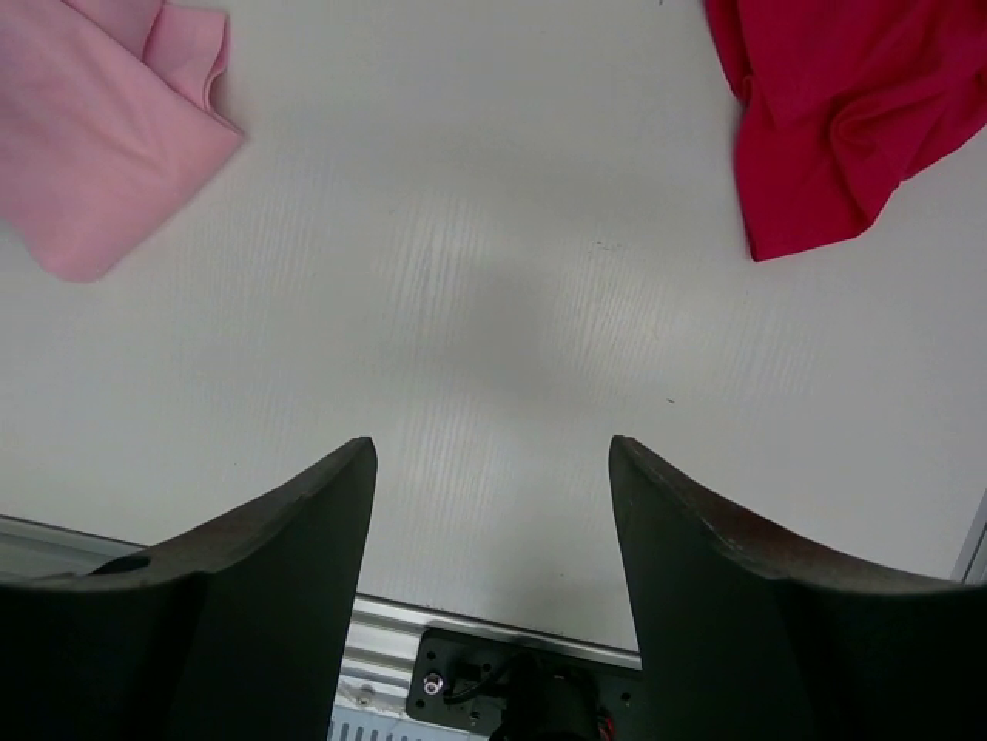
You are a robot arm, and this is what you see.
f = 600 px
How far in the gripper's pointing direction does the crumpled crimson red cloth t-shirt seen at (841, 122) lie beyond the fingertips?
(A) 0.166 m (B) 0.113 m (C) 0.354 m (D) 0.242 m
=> D
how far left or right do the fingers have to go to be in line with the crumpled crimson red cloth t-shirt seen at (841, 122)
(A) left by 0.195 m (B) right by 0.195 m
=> B
